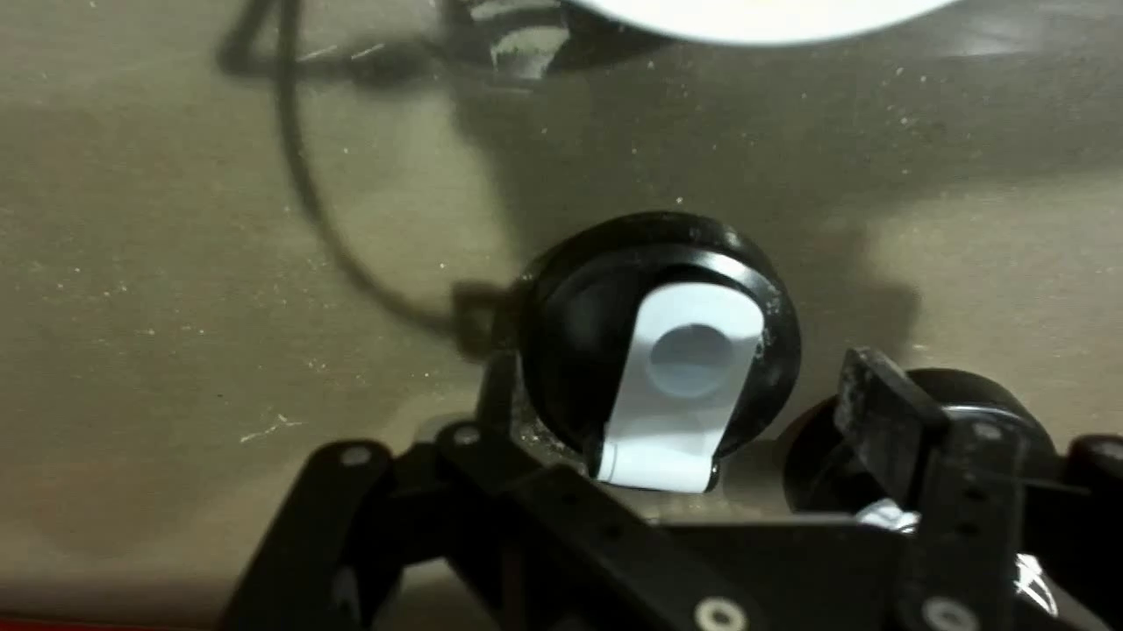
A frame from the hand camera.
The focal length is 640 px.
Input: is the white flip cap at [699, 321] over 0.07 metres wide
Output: No.
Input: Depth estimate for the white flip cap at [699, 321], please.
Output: 17.6 centimetres.
